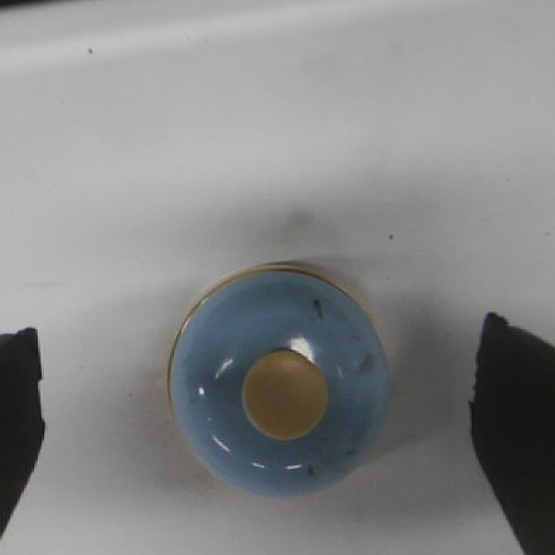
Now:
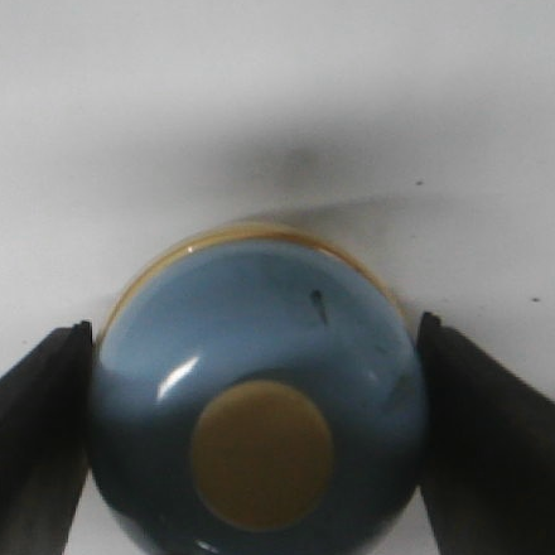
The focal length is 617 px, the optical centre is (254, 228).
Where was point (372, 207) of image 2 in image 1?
[352, 257]
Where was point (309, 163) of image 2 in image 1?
[303, 223]
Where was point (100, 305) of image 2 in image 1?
[143, 336]
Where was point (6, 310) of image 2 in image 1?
[71, 341]
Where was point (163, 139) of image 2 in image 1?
[191, 207]
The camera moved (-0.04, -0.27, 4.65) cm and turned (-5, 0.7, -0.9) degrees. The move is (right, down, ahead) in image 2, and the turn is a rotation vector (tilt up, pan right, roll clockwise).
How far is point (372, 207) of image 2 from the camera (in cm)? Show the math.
Same point in image 1: (352, 257)
Lens distortion: small
With the camera's turn undone = (352, 257) rotated by (5, -0.7, 0.9) degrees = (344, 205)
Parallax in x = 344 - 372 = -28 px
Pixels from centre = 344 - 254 = 90 px
Depth = (focal length · move right - pixels from centre · move ahead) / parallax = (617 · (-0.04) - 90 · 4.65) / (-28) = (-24.68 - 418.5) / (-28) = -443.18 / (-28) = 15.8 cm
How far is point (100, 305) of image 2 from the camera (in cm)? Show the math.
Same point in image 1: (143, 336)
Lens distortion: small
With the camera's turn undone = (143, 336) rotated by (5, -0.7, 0.9) degrees = (135, 280)
Parallax in x = 135 - 100 = 35 px
Pixels from centre = 135 - 254 = -119 px
Depth = (focal length · move right - pixels from centre · move ahead) / parallax = (617 · (-0.04) - (-119) · 4.65) / 35 = (-24.68 - (-553.35)) / 35 = 528.67 / 35 = 15.1 cm
